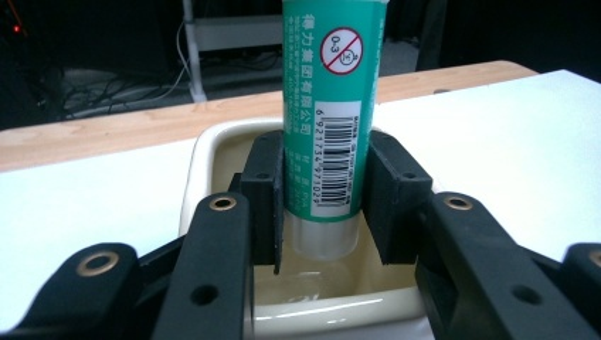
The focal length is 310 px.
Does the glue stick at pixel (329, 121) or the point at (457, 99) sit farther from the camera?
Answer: The point at (457, 99)
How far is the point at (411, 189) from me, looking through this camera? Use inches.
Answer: 2.9 in
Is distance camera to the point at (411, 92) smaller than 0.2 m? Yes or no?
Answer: No
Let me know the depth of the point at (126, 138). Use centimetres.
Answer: 30.5 cm
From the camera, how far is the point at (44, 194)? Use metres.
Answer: 0.218 m
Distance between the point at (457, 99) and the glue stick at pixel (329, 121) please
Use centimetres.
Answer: 38.6 cm
